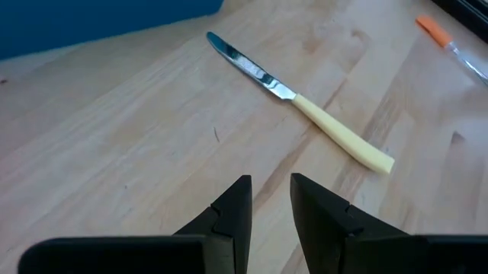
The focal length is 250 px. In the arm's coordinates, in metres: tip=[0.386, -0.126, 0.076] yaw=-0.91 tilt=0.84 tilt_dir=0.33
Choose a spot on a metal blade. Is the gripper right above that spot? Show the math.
Metal blade: at (226, 49)
Where the gripper would land: (221, 210)
Offset right in the picture ≈ -0.002 m
Offset up in the picture ≈ 0.150 m
Picture right, in the arm's axes = (cos(yaw), sin(yaw)) = (cos(-0.91), sin(-0.91)) = (0.614, -0.790)
Picture up, in the arm's axes = (-sin(yaw), cos(yaw)) = (0.790, 0.614)
Move = offset right × picture right + offset up × picture up = -0.002 × (0.614, -0.790) + 0.150 × (0.790, 0.614) = (0.117, 0.094) m
Target = tip + move = (0.386, -0.126) + (0.117, 0.094) = (0.503, -0.032) m
Distance to move = √(0.117² + 0.094²) = 0.150 m
Lined up (within 0.02 m)? 0.150 ≥ 0.02, so no
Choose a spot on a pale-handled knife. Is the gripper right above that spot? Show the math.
Pale-handled knife: at (368, 155)
Where the gripper would land: (221, 210)
Offset right in the picture ≈ 0.132 m
Offset up in the picture ≈ 0.052 m
Picture right, in the arm's axes = (cos(yaw), sin(yaw)) = (cos(-0.91), sin(-0.91)) = (0.614, -0.790)
Picture up, in the arm's axes = (-sin(yaw), cos(yaw)) = (0.790, 0.614)
Move = offset right × picture right + offset up × picture up = 0.132 × (0.614, -0.790) + 0.052 × (0.790, 0.614) = (0.122, -0.072) m
Target = tip + move = (0.386, -0.126) + (0.122, -0.072) = (0.508, -0.198) m
Distance to move = √(0.122² + (-0.072)²) = 0.142 m
Lined up (within 0.02 m)? 0.142 ≥ 0.02, so no
